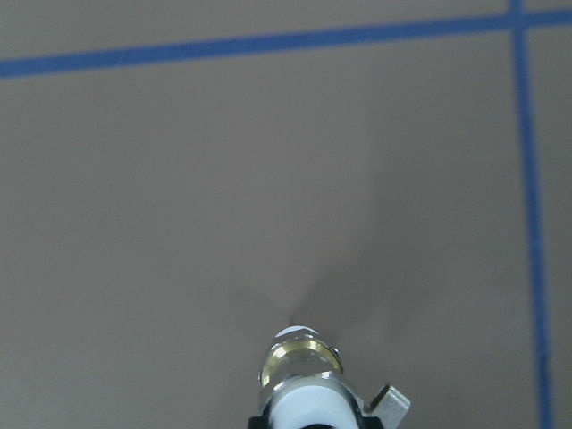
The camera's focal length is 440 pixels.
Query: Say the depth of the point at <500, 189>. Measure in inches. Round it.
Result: roughly 12 inches
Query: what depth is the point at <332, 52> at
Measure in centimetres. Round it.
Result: roughly 28 centimetres
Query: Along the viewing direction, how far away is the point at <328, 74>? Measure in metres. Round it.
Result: roughly 0.28 metres
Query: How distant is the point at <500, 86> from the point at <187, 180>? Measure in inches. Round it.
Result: roughly 8 inches
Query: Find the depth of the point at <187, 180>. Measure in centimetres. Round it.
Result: roughly 27 centimetres
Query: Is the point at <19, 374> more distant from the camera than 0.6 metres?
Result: no
